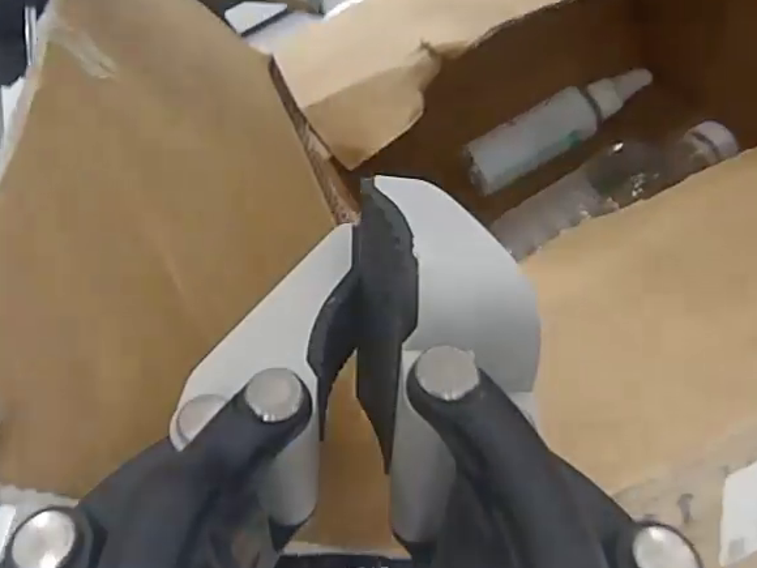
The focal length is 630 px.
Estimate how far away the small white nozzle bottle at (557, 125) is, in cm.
43.9
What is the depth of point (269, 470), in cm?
7.8
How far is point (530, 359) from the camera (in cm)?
9.6
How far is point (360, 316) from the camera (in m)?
0.112
